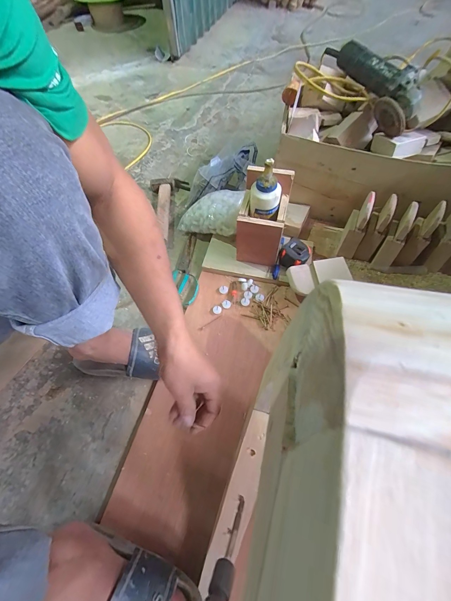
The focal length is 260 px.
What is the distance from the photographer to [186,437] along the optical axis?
477 mm

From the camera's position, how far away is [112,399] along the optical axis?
53.4 centimetres

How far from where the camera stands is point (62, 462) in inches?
18.88

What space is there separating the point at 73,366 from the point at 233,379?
1.142ft

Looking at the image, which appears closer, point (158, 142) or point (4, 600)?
point (4, 600)

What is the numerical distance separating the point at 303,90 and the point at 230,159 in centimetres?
25.4

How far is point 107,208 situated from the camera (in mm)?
325

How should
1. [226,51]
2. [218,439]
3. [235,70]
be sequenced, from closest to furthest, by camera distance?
[218,439], [235,70], [226,51]

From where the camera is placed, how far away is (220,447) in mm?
463

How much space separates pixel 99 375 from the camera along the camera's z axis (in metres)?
0.54

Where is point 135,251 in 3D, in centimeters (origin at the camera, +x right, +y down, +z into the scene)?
(-11.7, -6.5, 34.2)

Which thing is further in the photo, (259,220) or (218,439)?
(259,220)

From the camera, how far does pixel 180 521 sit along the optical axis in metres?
0.42

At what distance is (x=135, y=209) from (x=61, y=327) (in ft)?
0.55

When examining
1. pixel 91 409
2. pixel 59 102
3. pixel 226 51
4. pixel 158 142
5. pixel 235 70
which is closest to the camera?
pixel 59 102

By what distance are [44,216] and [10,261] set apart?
4.6cm

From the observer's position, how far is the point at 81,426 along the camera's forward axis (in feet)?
1.67

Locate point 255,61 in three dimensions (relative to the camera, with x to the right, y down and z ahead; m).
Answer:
(0.154, -1.237, 1.360)

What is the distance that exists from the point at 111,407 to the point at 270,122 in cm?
113.8

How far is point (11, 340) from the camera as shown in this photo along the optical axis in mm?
576

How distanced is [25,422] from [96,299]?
393mm

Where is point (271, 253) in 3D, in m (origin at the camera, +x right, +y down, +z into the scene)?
(0.104, -0.106, 0.590)

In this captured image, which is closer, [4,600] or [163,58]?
[4,600]
